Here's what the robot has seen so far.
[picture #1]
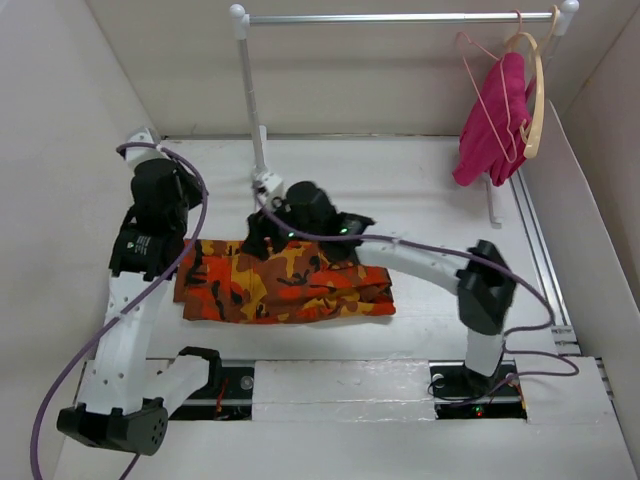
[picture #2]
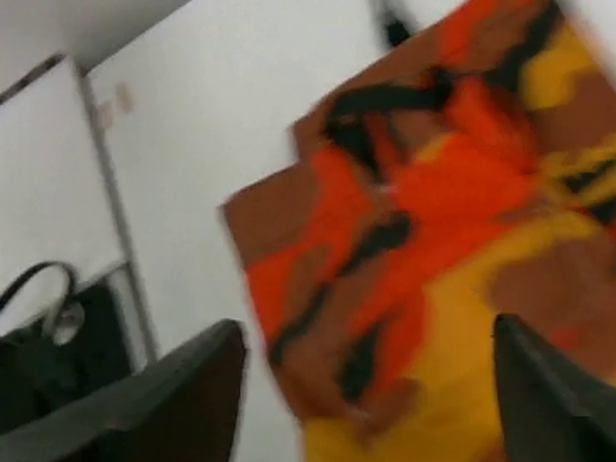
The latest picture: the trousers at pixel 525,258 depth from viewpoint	29.8cm
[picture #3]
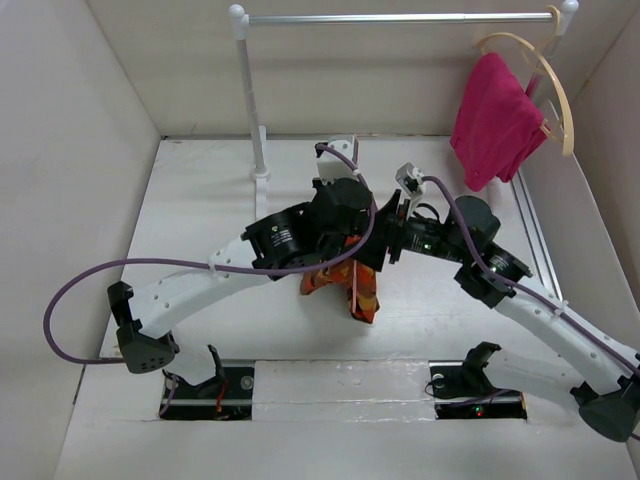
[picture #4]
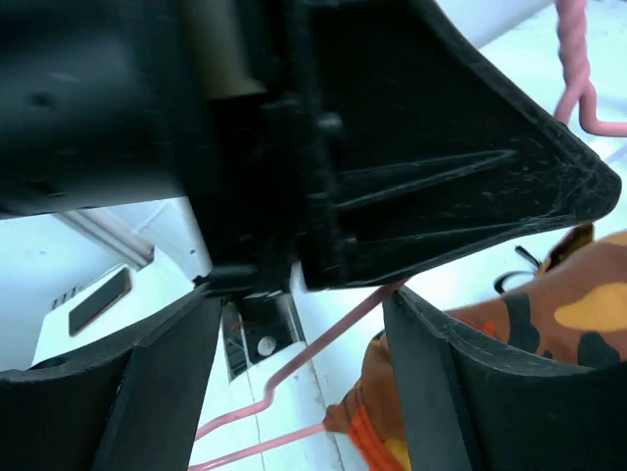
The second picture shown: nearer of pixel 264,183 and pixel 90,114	Pixel 264,183
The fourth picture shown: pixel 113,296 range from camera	81.9cm
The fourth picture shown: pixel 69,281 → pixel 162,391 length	98.9cm
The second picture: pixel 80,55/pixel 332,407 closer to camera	Pixel 332,407
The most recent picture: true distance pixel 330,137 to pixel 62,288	104.8cm
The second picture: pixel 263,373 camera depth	39.1cm
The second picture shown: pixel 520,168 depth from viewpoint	32.5cm
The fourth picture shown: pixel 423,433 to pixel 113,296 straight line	86.0cm
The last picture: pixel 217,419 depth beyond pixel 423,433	43.8cm
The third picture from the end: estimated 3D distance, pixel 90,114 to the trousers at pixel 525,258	36.4cm
